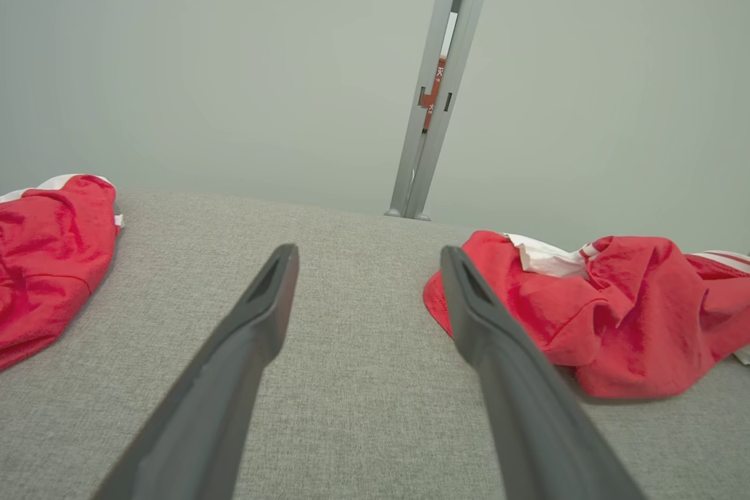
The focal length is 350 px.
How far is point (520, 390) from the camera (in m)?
0.063
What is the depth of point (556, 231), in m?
0.832
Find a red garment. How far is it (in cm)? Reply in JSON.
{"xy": [640, 324], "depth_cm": 24.6}
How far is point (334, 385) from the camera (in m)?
0.221
